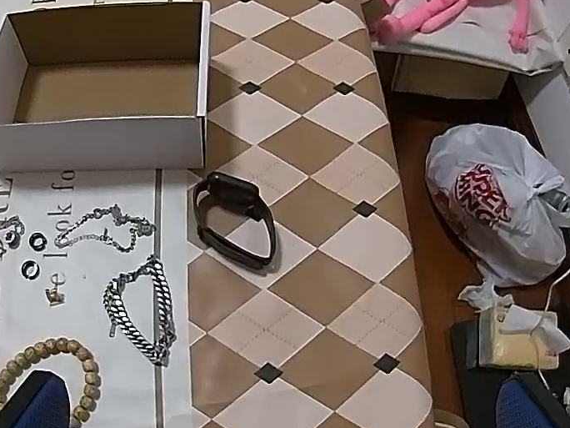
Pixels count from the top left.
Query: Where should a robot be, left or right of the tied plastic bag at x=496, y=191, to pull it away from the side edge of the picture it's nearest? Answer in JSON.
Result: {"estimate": "left"}
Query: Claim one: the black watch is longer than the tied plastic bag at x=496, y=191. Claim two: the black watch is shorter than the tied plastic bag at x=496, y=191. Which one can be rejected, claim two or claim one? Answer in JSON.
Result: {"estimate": "claim one"}
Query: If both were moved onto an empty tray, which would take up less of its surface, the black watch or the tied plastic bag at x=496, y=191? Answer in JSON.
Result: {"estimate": "the black watch"}
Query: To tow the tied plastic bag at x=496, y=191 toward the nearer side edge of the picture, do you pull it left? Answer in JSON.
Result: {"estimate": "no"}
